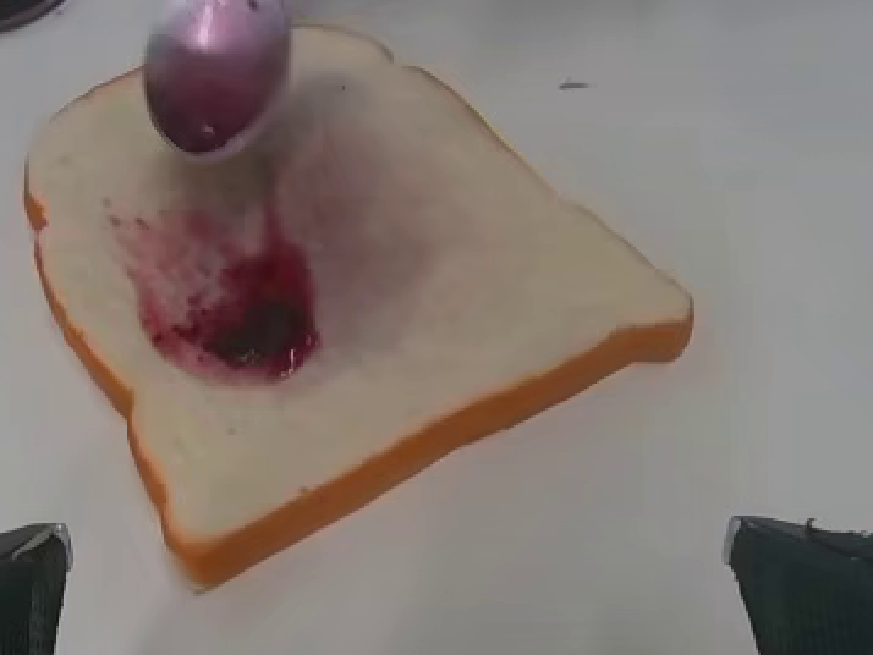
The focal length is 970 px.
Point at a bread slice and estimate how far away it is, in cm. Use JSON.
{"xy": [465, 299], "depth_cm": 18.6}
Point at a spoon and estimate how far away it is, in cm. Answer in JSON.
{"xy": [216, 62], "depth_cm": 18.3}
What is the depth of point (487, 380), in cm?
17.5
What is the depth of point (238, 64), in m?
0.18
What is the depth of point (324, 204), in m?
0.20
